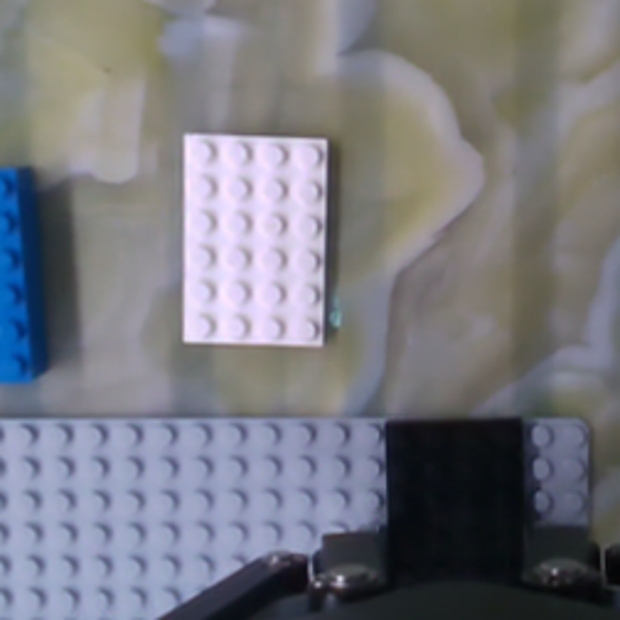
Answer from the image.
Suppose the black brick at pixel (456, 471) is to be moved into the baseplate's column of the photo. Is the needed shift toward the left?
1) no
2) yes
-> 2
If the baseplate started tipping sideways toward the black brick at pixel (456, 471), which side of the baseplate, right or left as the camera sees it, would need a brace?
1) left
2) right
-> 2
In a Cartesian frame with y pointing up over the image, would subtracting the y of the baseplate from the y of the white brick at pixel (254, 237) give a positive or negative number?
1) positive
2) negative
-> 1
